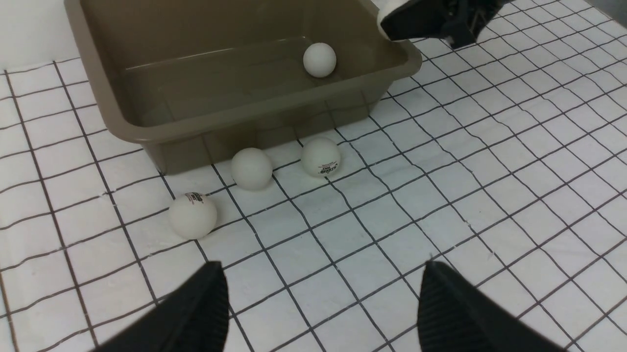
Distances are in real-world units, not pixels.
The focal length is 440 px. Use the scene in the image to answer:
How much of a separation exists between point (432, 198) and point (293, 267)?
0.165 metres

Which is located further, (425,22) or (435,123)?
(435,123)

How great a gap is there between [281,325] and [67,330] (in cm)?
15.6

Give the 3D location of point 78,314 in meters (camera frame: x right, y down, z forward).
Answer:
(-0.177, 0.099, 0.332)

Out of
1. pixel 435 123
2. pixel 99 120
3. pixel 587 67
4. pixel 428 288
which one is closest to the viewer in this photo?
pixel 428 288

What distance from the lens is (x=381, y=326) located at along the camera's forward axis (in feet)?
1.183

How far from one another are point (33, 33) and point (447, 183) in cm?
46.0

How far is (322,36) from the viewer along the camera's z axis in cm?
55.3

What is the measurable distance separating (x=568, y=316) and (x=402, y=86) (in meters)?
0.317

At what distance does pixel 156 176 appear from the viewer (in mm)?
419

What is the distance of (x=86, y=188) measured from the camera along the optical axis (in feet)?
1.315

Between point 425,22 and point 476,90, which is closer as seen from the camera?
point 425,22

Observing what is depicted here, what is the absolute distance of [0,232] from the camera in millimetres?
364

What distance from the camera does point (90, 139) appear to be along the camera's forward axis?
43.6 centimetres

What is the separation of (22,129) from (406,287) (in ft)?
1.293

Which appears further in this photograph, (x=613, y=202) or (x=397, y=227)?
(x=613, y=202)

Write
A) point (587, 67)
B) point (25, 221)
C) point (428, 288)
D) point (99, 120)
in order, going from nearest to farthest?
point (428, 288), point (25, 221), point (99, 120), point (587, 67)

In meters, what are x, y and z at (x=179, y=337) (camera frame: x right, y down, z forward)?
(-0.024, 0.028, 0.080)

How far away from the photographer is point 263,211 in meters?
0.409

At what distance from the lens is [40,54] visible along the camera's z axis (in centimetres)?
48.2

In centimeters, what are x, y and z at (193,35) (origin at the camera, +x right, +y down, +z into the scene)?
(-13.8, -16.6, 50.3)

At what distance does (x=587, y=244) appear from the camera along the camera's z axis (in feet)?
1.469

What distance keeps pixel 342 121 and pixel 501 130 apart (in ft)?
0.676
